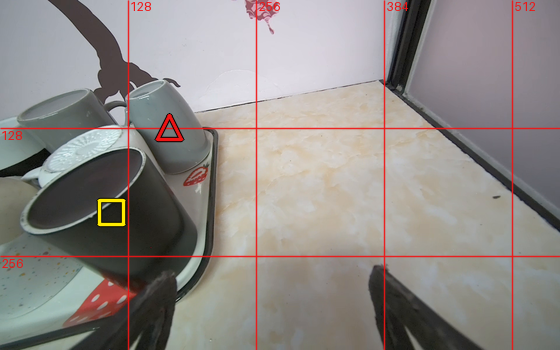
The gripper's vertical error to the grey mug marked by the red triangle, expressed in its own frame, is 1.7 cm up.
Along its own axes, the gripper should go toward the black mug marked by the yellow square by 10.0 cm to the left and 0.7 cm up.
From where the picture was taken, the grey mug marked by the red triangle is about 24.8 cm away.
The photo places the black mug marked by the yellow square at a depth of 12.5 cm.
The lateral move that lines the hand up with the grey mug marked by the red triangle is 12.6 cm to the left.
